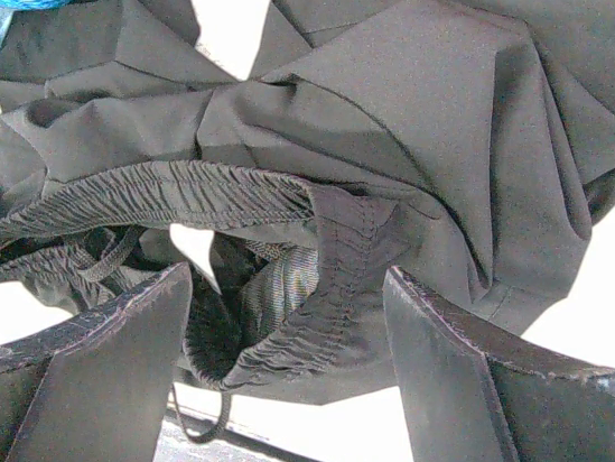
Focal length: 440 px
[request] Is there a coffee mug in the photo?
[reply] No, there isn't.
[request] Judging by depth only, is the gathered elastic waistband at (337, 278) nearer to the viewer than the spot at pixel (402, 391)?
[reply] no
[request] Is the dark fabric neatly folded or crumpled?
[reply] Crumpled.
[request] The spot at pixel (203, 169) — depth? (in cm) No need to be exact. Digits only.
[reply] 20
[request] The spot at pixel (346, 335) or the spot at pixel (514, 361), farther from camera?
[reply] spot at pixel (346, 335)
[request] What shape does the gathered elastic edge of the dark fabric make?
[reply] It makes an uneven, stretched-out loop with an opening in the middle.
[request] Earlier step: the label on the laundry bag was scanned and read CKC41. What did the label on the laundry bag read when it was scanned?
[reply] CKC41
